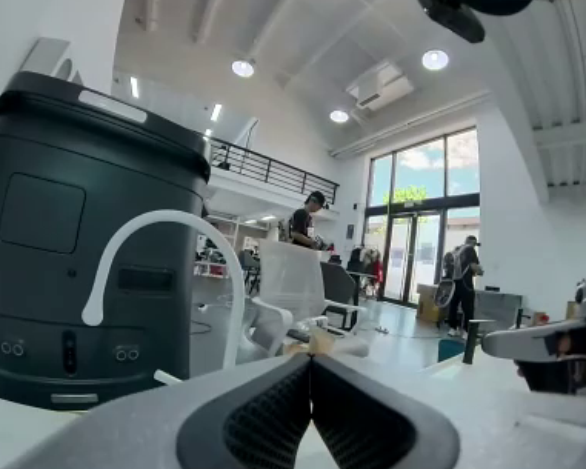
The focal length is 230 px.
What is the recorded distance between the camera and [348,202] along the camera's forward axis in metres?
6.640

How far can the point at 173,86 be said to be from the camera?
4.418 metres

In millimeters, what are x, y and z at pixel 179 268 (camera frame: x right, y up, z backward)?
(-260, -76, -501)

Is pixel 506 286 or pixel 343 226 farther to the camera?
pixel 343 226

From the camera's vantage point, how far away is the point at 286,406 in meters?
0.082

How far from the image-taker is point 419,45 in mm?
3421

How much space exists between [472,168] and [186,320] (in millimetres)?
5651

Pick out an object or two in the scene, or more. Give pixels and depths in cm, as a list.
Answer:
- faucet (163,219): 27.8 cm

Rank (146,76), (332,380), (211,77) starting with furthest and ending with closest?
(211,77)
(146,76)
(332,380)

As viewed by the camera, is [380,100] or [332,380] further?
[380,100]

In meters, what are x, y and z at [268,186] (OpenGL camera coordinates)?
(-0.618, 1.191, -5.736)

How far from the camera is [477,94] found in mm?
3422

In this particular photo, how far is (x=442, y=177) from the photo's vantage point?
183.22 inches

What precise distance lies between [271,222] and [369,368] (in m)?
5.759

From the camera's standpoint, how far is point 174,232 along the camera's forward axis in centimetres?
48.9

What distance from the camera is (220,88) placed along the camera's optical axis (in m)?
4.889

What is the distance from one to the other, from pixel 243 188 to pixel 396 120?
4.042m

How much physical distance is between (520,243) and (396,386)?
15.582 ft
